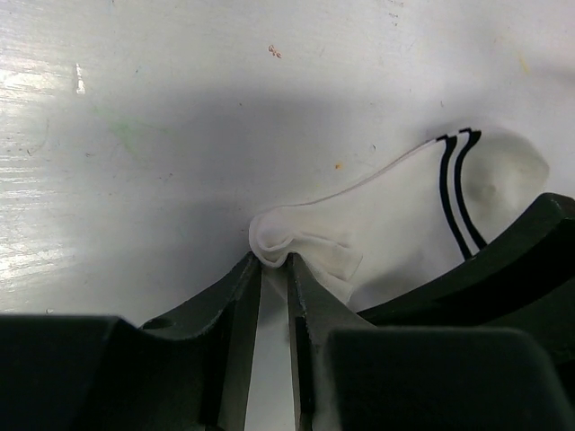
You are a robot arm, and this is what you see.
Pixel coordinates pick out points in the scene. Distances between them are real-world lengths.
spatial distance the spot at pixel (494, 217) to the spot at pixel (363, 199): 0.108 meters
the spot at pixel (511, 185) depth estimate: 0.225 meters
the spot at pixel (419, 36) camera depth: 0.166 meters
the spot at pixel (165, 277) vs the spot at pixel (494, 217) nearer: the spot at pixel (165, 277)
the spot at pixel (363, 199) camera range: 0.173 meters
measured distance the spot at pixel (84, 417) to the spot at pixel (165, 277): 0.111 meters
